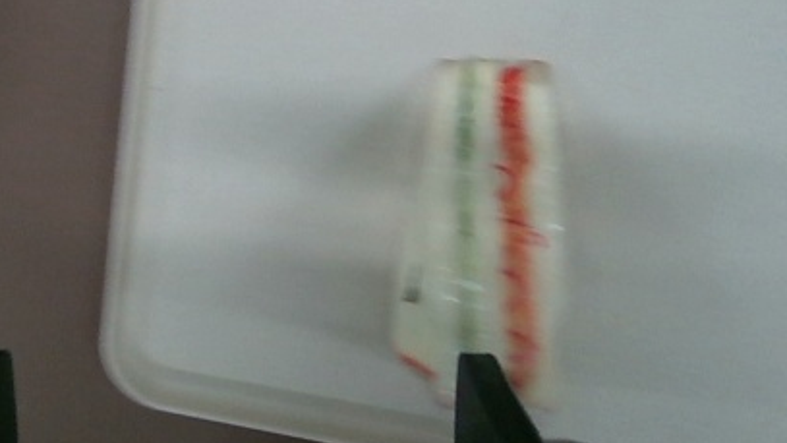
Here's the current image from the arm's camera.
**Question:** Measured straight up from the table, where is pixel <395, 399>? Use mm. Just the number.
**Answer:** 0

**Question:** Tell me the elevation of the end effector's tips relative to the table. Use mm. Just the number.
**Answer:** 194

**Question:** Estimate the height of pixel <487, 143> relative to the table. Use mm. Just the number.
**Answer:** 24

